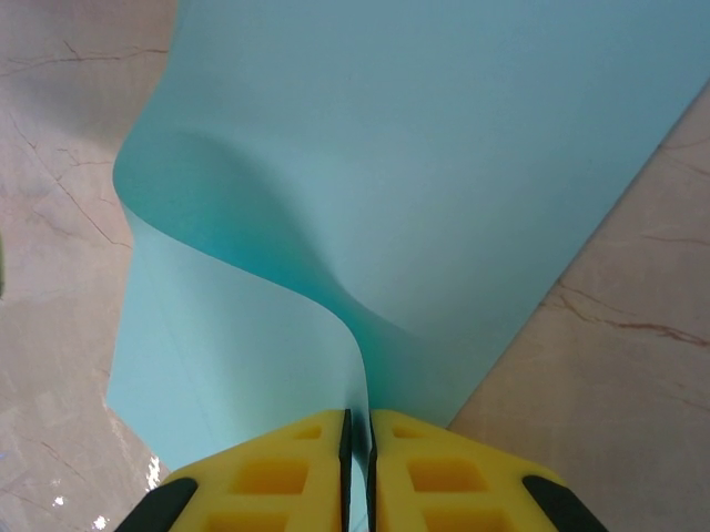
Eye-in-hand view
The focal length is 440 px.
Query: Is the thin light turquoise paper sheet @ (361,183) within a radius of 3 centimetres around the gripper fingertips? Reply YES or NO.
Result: NO
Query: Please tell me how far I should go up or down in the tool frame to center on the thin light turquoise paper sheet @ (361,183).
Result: up: 5.0 centimetres
